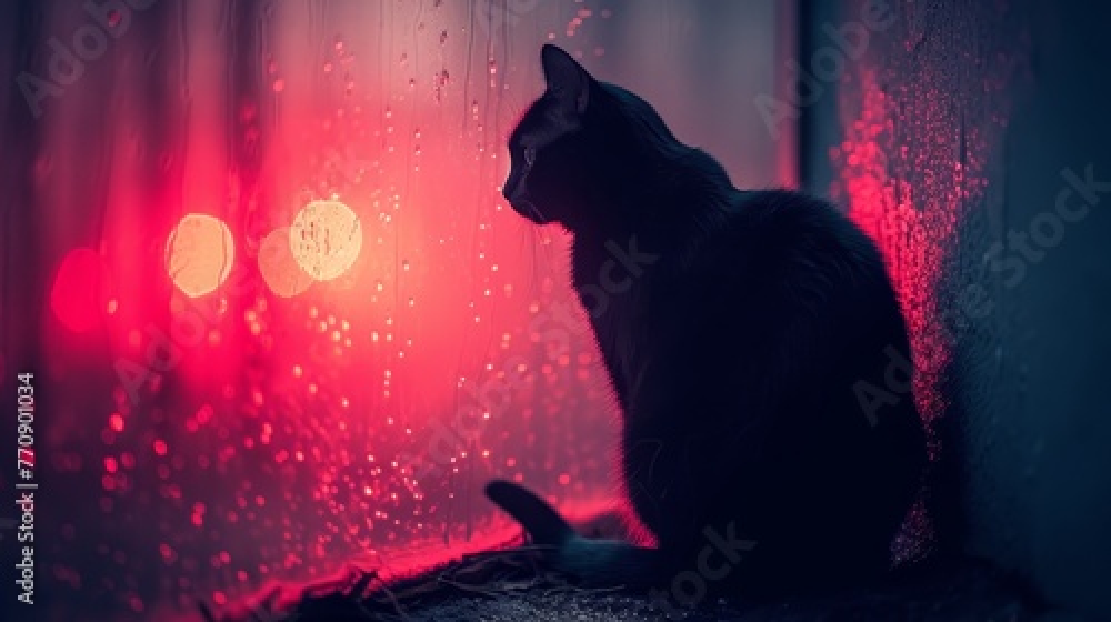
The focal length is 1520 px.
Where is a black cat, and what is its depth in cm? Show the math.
Position in the image: (718, 356)
Opposite edges: (549, 45), (829, 583)
Span in pixels = √((829 - 549)² + (583 - 45)²) = 607 px
True span ≈ 44.0 cm
Distance from the camera = focal length · true span / span in pixels = 1520 · 44.0 / 607 = 110.2 cm
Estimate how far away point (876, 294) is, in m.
1.109
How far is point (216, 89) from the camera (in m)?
0.974
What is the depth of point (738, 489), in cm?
108.8
